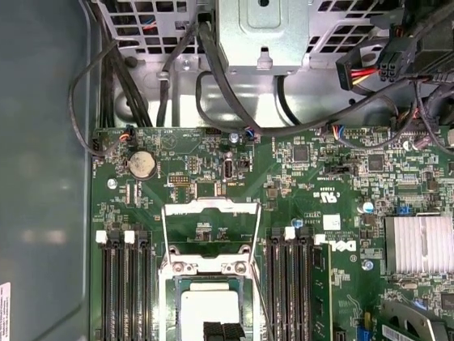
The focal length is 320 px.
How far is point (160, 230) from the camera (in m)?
0.246
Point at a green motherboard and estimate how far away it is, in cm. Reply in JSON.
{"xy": [325, 279], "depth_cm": 21.4}
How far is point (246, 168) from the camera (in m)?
0.243
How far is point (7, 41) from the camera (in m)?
0.134
